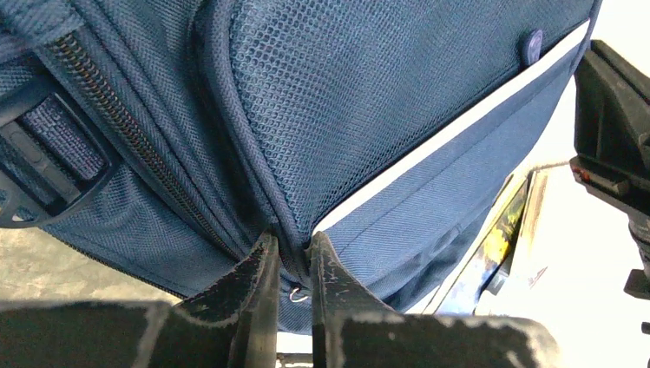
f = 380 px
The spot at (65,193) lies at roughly 10.7cm from the camera.
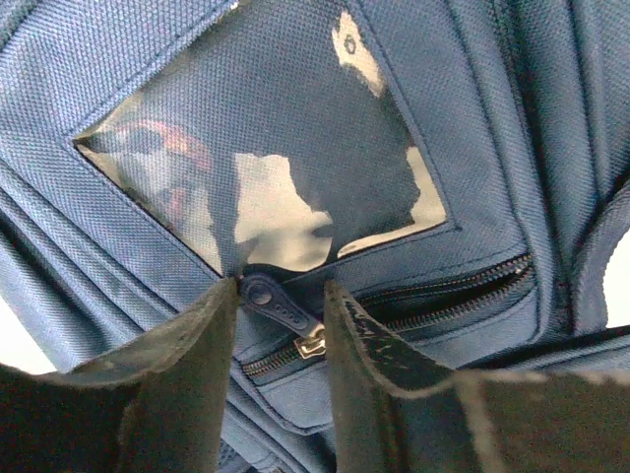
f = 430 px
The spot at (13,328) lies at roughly 19.3cm from the camera.
